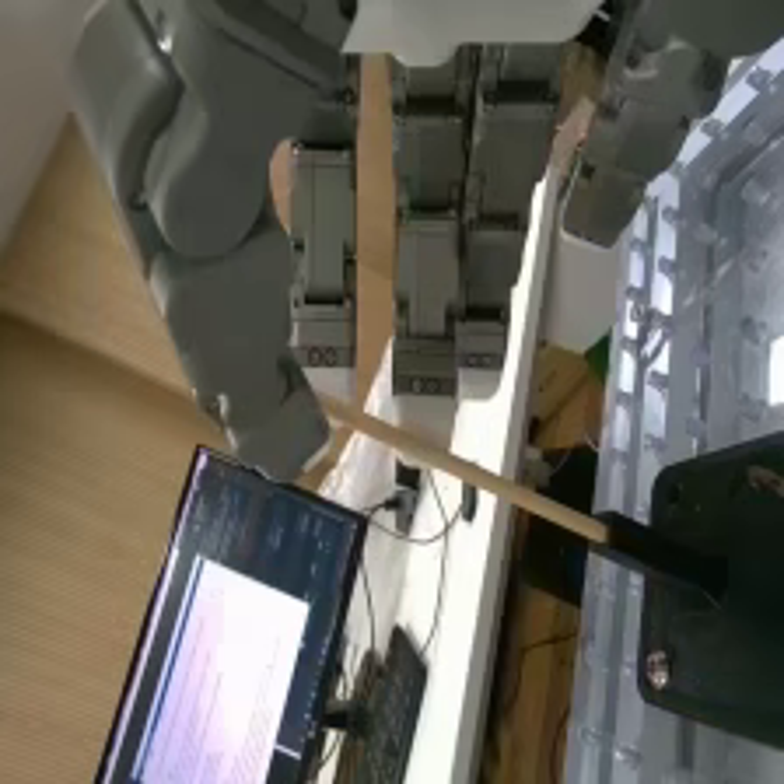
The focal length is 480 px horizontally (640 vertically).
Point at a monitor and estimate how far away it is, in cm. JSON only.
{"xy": [229, 680], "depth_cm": 79.5}
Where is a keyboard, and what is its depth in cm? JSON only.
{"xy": [397, 698], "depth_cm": 64.6}
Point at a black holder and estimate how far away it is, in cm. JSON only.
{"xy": [712, 554], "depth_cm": 16.4}
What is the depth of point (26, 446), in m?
2.36
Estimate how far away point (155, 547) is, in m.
2.39
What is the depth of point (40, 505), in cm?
234.9
